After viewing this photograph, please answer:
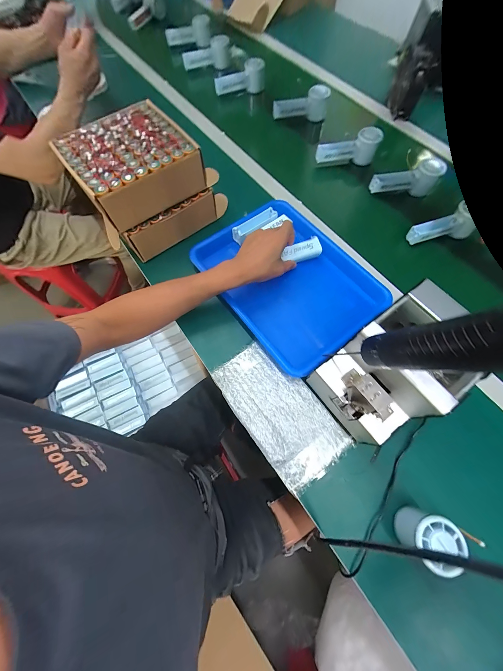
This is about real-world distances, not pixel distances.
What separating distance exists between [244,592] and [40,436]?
1.04 meters

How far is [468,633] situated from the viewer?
317 mm

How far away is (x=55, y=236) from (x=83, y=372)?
17.94 inches

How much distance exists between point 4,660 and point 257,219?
0.59m

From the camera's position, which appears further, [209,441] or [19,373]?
[209,441]

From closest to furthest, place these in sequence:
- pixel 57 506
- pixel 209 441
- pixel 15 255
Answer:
1. pixel 57 506
2. pixel 209 441
3. pixel 15 255

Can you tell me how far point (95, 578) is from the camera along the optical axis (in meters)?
0.18

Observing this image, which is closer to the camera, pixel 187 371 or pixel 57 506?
pixel 57 506

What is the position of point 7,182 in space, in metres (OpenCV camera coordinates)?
(-0.598, -0.376, 0.596)

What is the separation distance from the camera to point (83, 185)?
1.284 ft

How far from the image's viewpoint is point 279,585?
33.45 inches

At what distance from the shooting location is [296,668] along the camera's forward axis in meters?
0.78

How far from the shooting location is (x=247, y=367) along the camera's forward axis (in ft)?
1.39

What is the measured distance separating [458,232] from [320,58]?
115.8 cm

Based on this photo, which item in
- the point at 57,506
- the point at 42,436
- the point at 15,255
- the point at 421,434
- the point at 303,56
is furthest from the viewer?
the point at 303,56

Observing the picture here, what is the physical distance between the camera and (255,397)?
1.332 feet

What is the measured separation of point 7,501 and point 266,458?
0.941 feet

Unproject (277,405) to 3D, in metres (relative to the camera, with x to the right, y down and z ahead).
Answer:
(0.043, 0.115, 0.401)

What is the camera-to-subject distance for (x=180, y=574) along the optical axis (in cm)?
25.3

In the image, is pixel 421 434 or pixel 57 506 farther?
pixel 421 434

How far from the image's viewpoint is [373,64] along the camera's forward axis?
1181mm

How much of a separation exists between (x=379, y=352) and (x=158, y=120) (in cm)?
54.1

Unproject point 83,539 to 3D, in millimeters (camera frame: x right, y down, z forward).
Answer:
(-131, 159, 189)
